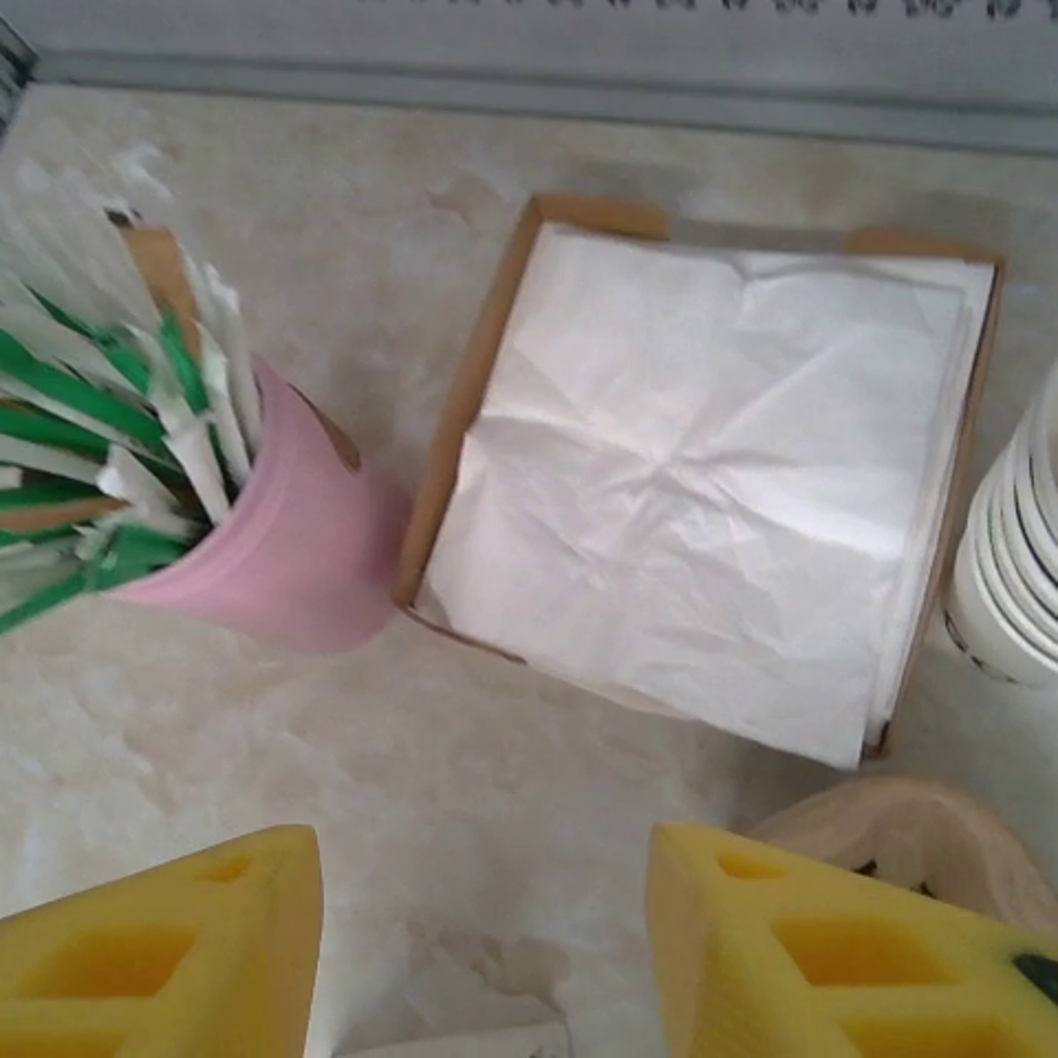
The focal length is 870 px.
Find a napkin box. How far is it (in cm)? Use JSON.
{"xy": [598, 214], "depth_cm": 40.9}
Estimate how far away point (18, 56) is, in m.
0.64
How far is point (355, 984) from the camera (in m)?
0.39
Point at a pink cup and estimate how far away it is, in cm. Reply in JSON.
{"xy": [294, 571], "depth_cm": 34.3}
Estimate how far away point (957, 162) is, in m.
0.42
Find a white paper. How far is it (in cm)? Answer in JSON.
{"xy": [710, 441], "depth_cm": 36.8}
